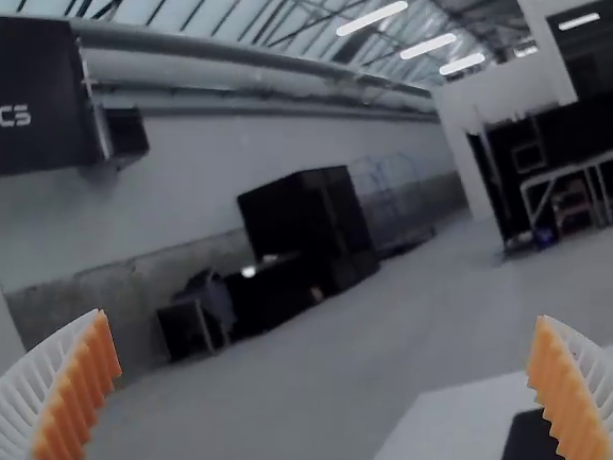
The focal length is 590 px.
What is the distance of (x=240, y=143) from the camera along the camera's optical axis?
9.17 meters

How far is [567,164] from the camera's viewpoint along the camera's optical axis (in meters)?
6.69

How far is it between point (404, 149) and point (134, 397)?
8.12 meters

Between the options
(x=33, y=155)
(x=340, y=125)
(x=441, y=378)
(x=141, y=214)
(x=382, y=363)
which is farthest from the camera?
(x=340, y=125)

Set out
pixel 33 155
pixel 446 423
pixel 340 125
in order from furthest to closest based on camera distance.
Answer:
pixel 340 125
pixel 33 155
pixel 446 423

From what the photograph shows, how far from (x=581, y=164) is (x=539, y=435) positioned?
6602mm

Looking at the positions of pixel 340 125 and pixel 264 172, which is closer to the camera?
pixel 264 172

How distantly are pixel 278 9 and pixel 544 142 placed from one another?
4.63 metres

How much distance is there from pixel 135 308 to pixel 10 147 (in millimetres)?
2613

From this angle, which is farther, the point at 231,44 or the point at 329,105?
the point at 329,105

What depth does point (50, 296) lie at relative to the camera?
238.70 inches

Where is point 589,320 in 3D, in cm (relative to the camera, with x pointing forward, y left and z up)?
(344.5, -186.4, -59.9)

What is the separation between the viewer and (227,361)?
6529 millimetres

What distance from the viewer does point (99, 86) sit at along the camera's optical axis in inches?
267.79

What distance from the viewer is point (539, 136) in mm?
6960

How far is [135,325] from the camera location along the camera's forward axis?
692.3 centimetres

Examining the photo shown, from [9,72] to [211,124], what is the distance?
12.349 ft

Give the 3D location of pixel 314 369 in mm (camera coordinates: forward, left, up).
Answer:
(4948, -69, -1197)

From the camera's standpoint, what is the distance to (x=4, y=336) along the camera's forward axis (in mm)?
5168

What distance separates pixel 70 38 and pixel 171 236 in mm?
3018

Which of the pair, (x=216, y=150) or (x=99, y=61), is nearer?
(x=99, y=61)

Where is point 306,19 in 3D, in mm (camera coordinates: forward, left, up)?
(9473, 20, 3591)

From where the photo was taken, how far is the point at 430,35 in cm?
1148.3
